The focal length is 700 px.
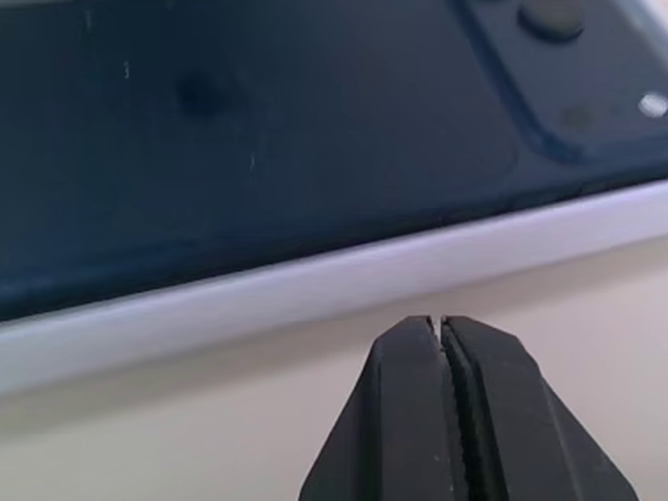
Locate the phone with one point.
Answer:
[261, 119]

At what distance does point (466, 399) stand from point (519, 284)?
0.318ft

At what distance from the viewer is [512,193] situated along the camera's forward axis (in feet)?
0.507

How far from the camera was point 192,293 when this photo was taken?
0.438 ft

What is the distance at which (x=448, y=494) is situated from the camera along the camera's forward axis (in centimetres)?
6.0

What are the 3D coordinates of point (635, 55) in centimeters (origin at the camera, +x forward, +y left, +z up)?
(18.2, -8.0, 5.1)

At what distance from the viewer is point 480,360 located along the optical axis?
0.244 ft

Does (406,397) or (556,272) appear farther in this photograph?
(556,272)

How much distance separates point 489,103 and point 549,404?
11.4cm

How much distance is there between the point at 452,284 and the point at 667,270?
58mm

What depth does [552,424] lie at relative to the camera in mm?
67

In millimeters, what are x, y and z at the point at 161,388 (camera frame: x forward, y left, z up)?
(143, 35, -28)

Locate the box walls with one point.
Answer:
(261, 304)

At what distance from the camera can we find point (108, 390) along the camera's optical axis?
14.2 centimetres

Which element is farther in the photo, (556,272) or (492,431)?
(556,272)

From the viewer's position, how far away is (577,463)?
0.064 meters

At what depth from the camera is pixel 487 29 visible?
7.19 inches
